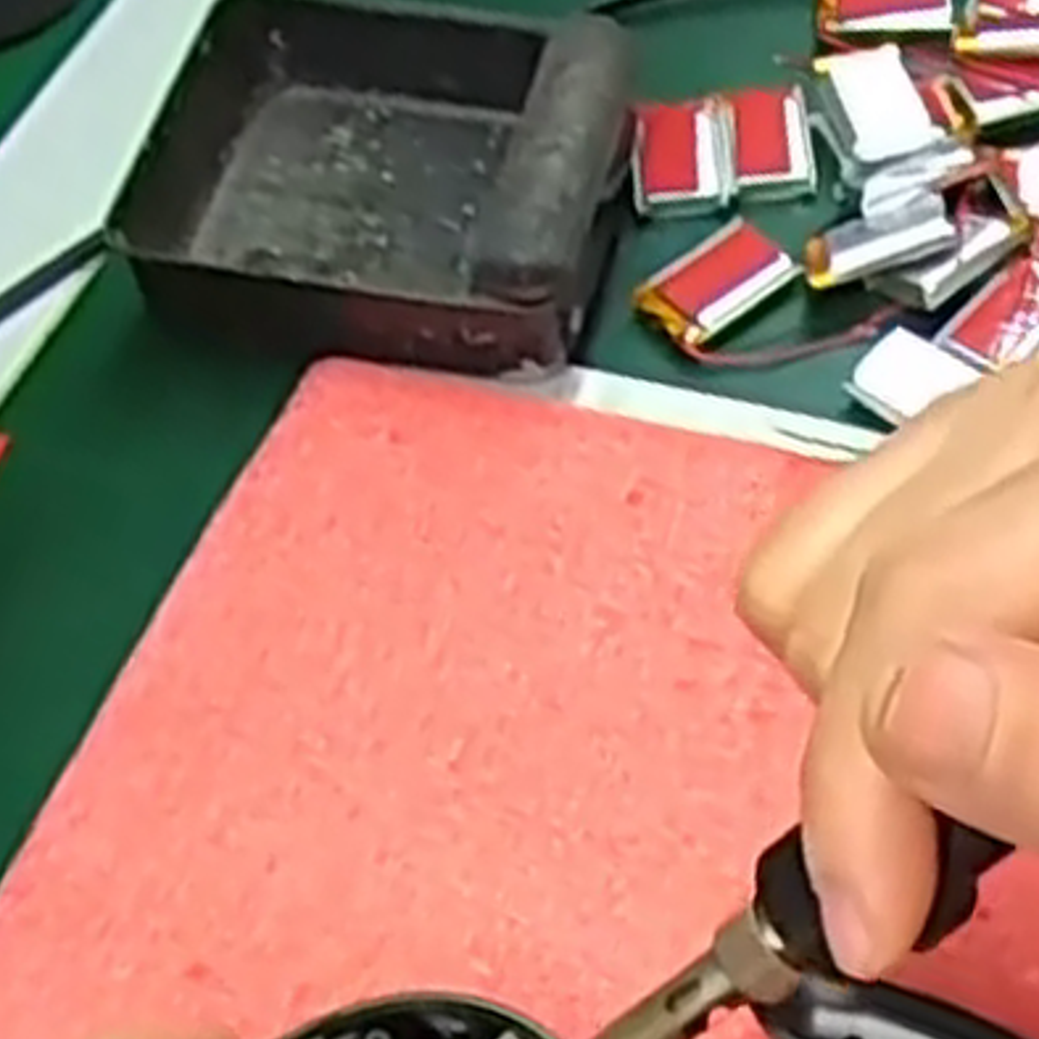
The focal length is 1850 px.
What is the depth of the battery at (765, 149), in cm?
41.3
